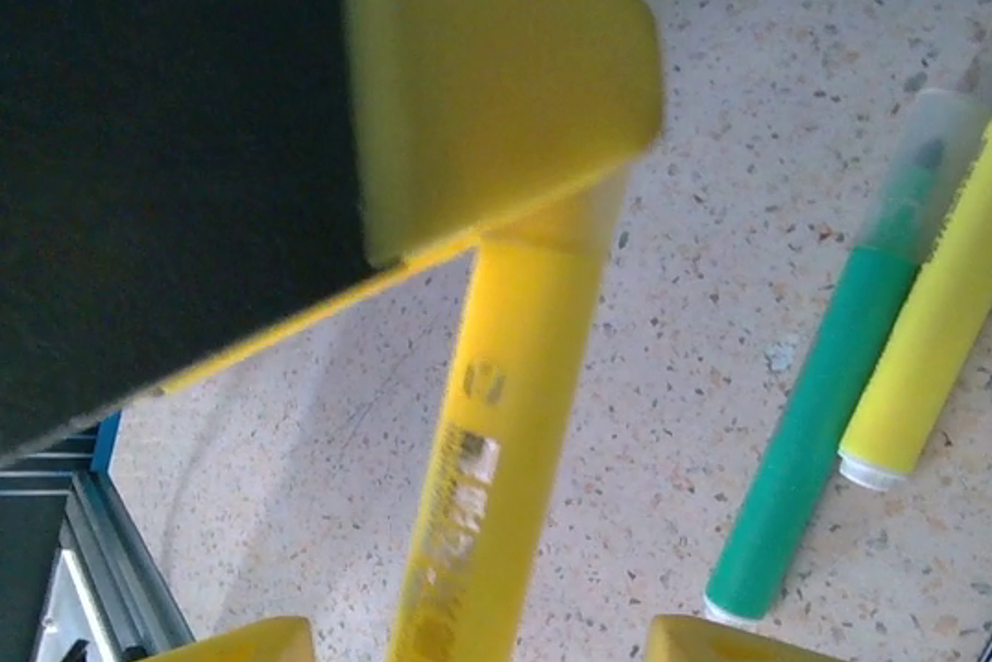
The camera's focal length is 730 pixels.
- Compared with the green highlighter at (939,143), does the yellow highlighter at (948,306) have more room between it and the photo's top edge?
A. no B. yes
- B
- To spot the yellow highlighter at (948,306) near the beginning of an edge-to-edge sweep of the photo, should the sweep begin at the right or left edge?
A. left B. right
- B
